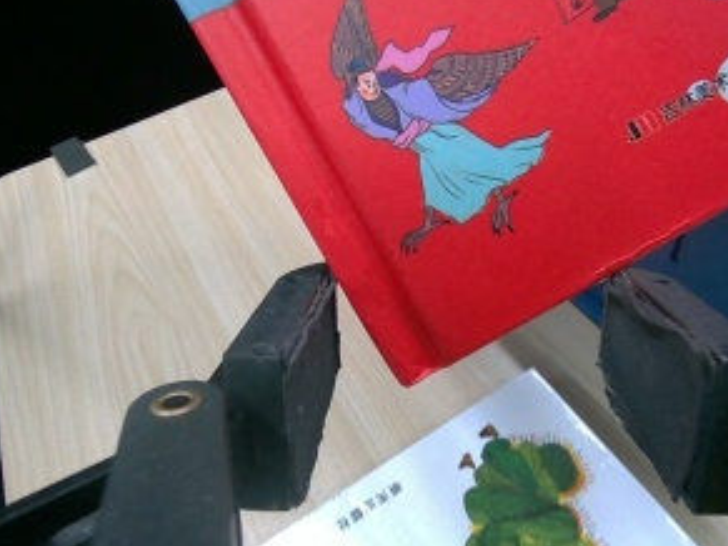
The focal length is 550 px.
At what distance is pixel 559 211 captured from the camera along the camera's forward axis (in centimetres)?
9.3

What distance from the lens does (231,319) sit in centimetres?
28.2

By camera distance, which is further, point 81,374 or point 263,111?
point 81,374

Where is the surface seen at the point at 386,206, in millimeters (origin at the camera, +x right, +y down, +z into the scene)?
(4, -11, 94)

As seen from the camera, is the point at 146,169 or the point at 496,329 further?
the point at 146,169

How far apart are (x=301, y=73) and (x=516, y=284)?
0.05 meters

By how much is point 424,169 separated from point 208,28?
4.2 centimetres

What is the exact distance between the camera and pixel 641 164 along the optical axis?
0.09 m

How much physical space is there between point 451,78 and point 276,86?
29 mm

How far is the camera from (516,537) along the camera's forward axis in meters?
0.18

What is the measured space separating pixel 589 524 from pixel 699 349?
132 millimetres

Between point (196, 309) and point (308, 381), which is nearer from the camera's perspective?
point (308, 381)

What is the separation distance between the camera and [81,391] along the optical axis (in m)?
0.27

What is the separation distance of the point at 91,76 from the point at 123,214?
0.71m

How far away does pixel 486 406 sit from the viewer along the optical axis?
0.21m

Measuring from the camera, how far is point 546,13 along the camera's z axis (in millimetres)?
87

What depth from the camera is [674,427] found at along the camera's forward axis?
0.237ft

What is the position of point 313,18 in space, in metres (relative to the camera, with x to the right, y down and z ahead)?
(-0.008, -0.041, 0.089)

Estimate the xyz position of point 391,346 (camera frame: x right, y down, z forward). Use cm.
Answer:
(0.5, 1.3, 9.8)

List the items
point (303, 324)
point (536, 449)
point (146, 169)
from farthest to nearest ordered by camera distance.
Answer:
1. point (146, 169)
2. point (536, 449)
3. point (303, 324)

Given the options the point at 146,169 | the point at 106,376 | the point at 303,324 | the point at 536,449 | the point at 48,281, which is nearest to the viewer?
the point at 303,324

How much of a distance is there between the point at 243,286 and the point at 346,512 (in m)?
0.14

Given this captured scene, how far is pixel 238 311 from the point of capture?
28.5 centimetres
